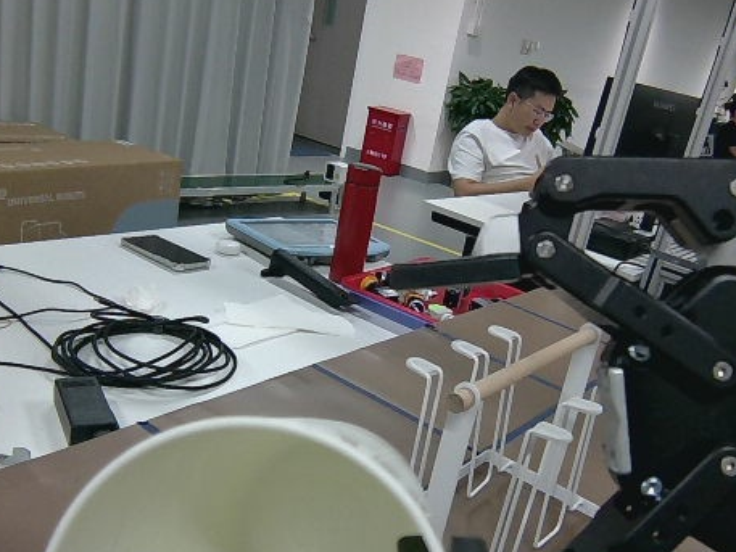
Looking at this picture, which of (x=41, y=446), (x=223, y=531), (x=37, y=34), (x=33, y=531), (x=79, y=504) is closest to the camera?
(x=79, y=504)

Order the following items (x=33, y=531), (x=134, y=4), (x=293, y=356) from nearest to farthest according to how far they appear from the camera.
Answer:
(x=33, y=531), (x=293, y=356), (x=134, y=4)

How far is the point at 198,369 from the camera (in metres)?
0.971

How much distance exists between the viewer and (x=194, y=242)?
58.52 inches

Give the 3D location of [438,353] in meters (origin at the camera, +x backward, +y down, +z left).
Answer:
(-0.995, 0.104, -0.095)

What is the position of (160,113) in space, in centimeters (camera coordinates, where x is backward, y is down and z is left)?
(-417.0, -88.4, 113.0)

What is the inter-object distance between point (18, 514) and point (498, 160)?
2.510m

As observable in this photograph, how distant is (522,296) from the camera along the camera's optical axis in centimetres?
129.1

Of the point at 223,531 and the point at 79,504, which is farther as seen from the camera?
the point at 223,531

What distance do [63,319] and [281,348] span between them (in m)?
0.302

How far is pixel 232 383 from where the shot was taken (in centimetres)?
97.1

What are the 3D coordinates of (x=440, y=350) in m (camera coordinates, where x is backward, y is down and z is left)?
(-1.008, 0.101, -0.098)

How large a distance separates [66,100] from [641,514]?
13.053 feet

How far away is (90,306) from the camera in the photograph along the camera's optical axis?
111.2 cm

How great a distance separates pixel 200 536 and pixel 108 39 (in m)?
4.034

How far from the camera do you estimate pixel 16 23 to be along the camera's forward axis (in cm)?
346.2

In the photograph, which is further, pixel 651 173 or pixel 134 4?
pixel 134 4

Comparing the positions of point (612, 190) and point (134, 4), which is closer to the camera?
point (612, 190)

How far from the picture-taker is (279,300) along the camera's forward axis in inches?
50.21

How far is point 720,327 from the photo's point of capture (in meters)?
0.204

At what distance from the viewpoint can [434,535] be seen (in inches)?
5.42

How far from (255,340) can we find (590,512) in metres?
0.578

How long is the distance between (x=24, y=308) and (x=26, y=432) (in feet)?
1.068
